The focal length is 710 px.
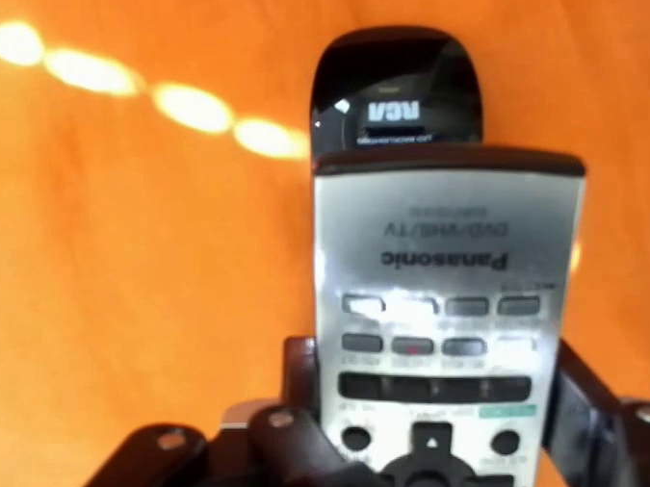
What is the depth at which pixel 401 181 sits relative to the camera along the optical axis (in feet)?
0.421

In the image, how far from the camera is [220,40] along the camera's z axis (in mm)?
208

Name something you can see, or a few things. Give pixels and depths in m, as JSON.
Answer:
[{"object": "silver-grey remote", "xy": [448, 244], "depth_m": 0.133}, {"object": "black remote", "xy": [391, 89], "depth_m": 0.207}]

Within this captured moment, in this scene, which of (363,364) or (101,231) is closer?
(363,364)

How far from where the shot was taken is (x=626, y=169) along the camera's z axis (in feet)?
0.752

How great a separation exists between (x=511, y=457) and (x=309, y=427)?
54 millimetres

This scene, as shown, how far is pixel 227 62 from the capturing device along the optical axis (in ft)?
0.688

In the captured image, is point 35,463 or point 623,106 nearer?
point 623,106

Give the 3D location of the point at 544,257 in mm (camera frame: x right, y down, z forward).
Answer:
(41, 3, 134)

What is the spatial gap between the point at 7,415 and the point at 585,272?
213 mm

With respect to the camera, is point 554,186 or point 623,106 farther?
point 623,106

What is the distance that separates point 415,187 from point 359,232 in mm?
13

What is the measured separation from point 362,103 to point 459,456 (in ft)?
0.345

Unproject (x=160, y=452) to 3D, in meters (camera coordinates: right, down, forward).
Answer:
(-0.026, 0.033, 0.110)

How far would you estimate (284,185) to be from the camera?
0.729ft

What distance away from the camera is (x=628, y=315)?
24.4 centimetres

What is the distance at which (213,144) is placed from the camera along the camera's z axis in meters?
0.218

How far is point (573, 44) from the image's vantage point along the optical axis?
0.216 metres
